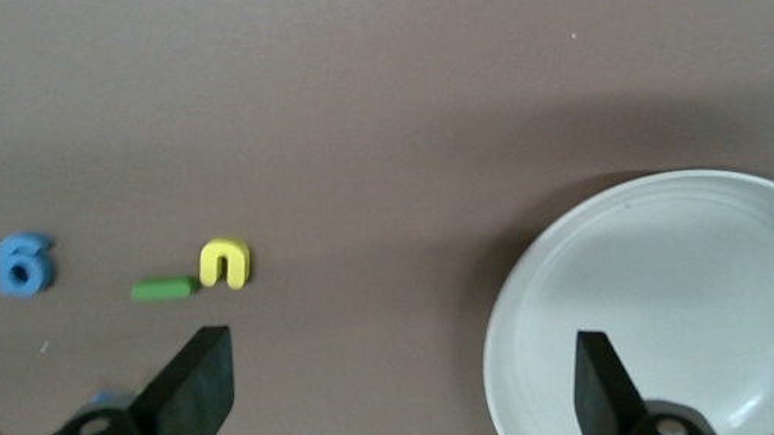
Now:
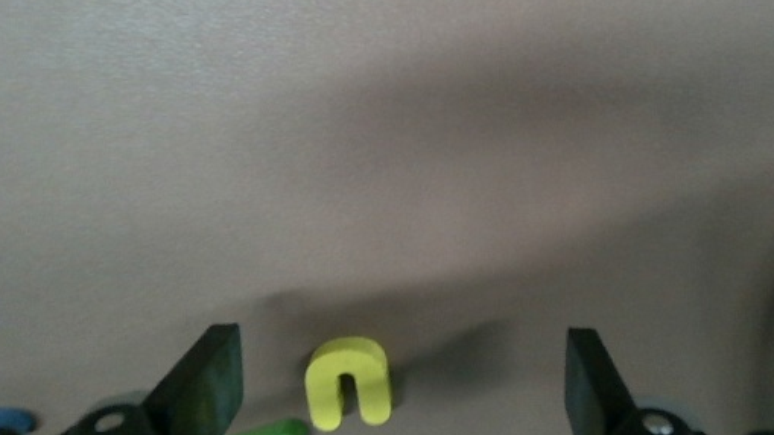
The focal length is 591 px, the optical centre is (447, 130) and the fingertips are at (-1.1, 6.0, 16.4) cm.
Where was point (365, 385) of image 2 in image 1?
[232, 265]
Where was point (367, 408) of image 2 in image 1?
[231, 278]
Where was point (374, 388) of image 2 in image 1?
[237, 268]
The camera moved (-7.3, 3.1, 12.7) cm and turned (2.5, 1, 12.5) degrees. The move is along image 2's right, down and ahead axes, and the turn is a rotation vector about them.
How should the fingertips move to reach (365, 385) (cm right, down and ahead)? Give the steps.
Same point in image 1: (232, 265)
Lens distortion: small
Corrected for the turn = (232, 265) rotated by (-2.5, -1, -12.5) degrees = (255, 339)
Shift in x = 255 − 365 = -110 px
Pixels from centre = 255 − 447 = -192 px
Depth = (focal length × move right − pixels from centre × move ahead) ÷ shift = (591 × (-7.3) − (-192) × 12.7) ÷ (-110) = (-4314.3 − (-2438.4)) ÷ (-110) = -1875.9 ÷ (-110) = 17.1 cm
Right of the camera = (x − centre x) × depth ÷ focal length = (365 − 447) × 17.1 ÷ 591 = -2.4 cm
Down from the camera = (y − centre y) × depth ÷ focal length = (385 − 130) × 17.1 ÷ 591 = 7.4 cm
Offset = (right, down, depth) − fingertips = (-2.4, 7.4, 17.1) − (-1.1, 6.0, 16.4) = (-1.3, 1.4, 0.7) cm
Between the fingers? maybe
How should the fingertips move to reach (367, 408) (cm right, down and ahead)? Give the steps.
Same point in image 1: (231, 278)
Lens distortion: small
Corrected for the turn = (231, 278) rotated by (-2.5, -1, -12.5) degrees = (257, 352)
Shift in x = 257 − 367 = -110 px
Pixels from centre = 257 − 447 = -190 px
Depth = (focal length × move right − pixels from centre × move ahead) ÷ shift = (591 × (-7.3) − (-190) × 12.7) ÷ (-110) = (-4314.3 − (-2413)) ÷ (-110) = -1901.3 ÷ (-110) = 17.3 cm
Right of the camera = (x − centre x) × depth ÷ focal length = (367 − 447) × 17.3 ÷ 591 = -2.3 cm
Down from the camera = (y − centre y) × depth ÷ focal length = (408 − 130) × 17.3 ÷ 591 = 8.1 cm
Offset = (right, down, depth) − fingertips = (-2.3, 8.1, 17.3) − (-1.1, 6.0, 16.4) = (-1.2, 2.1, 0.9) cm
Between the fingers? no
